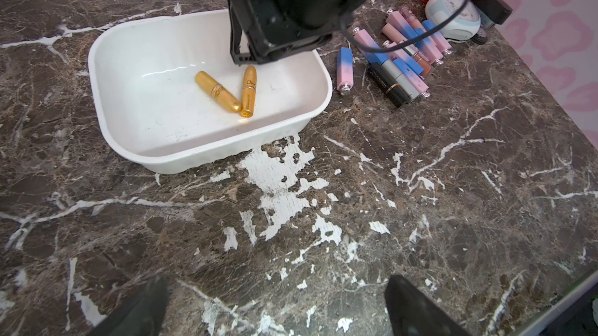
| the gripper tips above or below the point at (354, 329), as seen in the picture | Above |
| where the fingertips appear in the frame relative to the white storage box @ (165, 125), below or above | Below |
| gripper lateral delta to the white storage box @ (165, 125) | Left by 137 mm |
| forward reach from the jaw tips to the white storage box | 203 mm |
